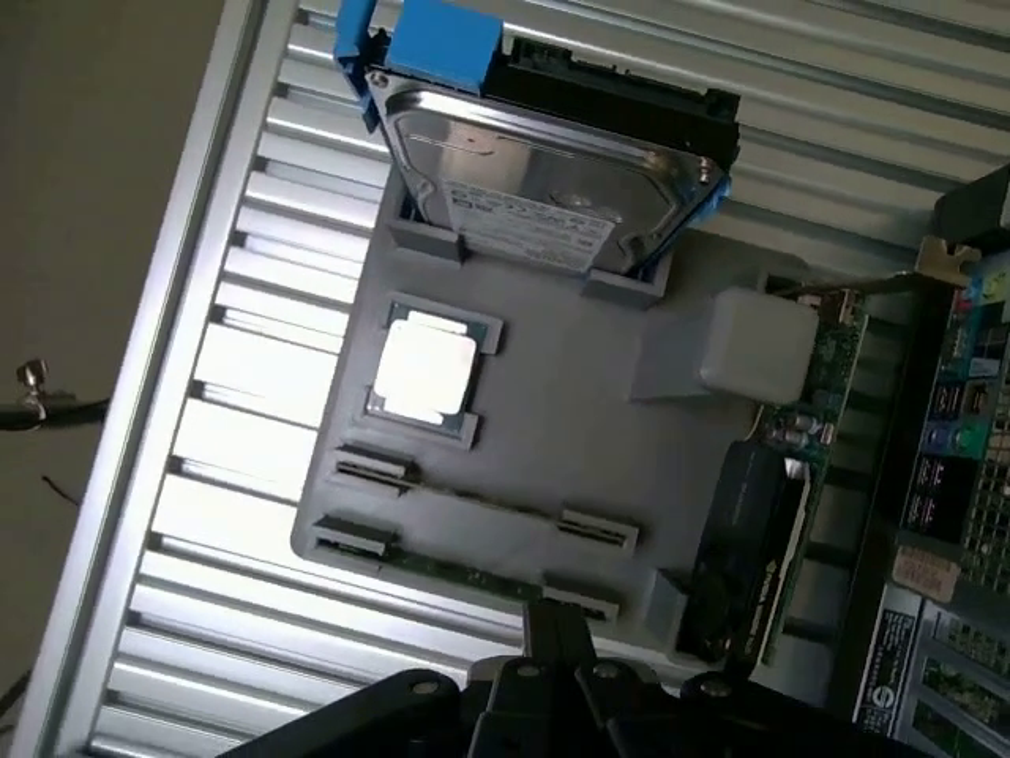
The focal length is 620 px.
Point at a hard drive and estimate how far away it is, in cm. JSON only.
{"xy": [573, 166], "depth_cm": 17.7}
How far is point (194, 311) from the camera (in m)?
0.32
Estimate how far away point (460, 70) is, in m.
0.16
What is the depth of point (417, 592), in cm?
31.1
